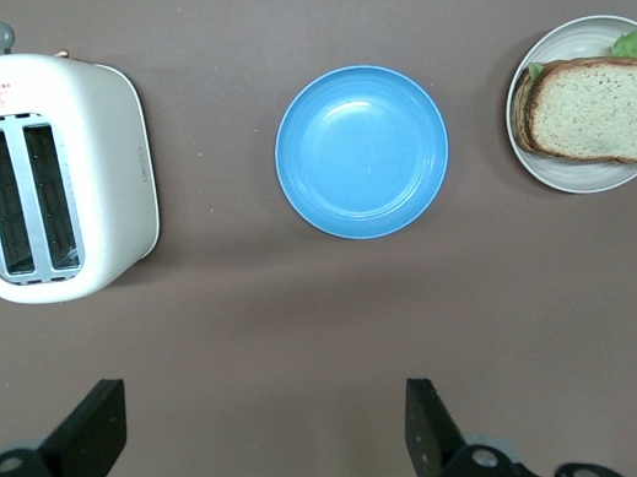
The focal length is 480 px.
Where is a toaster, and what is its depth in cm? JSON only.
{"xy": [43, 133], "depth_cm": 42.3}
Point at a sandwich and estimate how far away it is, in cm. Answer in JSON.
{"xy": [600, 108], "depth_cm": 50.3}
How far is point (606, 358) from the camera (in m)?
0.619
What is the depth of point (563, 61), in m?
0.505
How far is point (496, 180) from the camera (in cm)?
57.7
